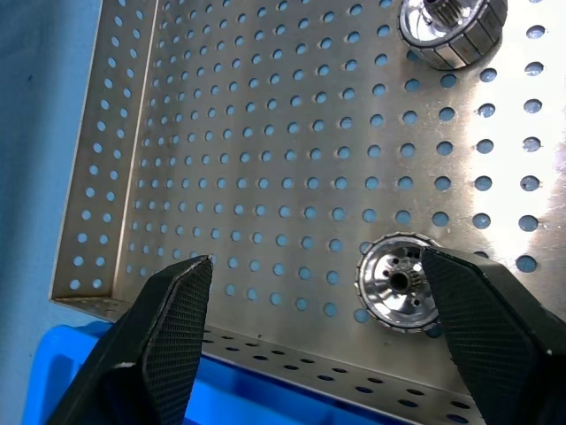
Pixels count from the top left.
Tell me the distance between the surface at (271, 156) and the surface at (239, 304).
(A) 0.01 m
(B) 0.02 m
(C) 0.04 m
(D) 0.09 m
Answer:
D
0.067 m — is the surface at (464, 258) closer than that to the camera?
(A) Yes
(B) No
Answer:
B
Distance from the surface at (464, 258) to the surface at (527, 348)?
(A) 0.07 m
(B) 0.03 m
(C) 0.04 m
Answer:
B
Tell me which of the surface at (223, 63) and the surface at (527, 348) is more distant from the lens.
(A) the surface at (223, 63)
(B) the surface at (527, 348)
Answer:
A
